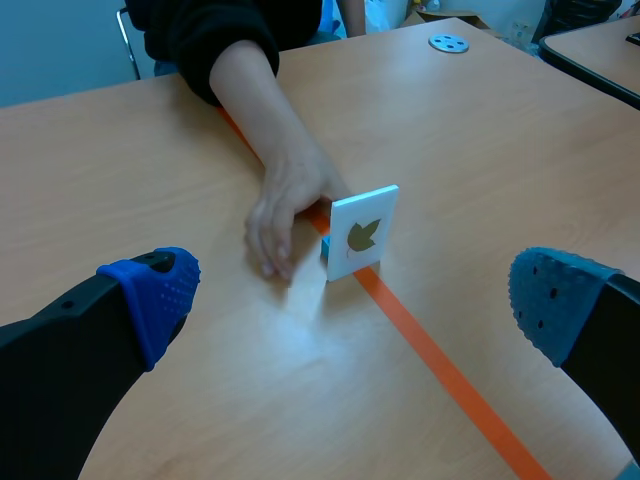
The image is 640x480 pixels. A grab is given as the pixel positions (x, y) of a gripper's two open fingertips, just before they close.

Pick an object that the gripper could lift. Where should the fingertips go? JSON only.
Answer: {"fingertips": [[317, 236], [402, 212]]}

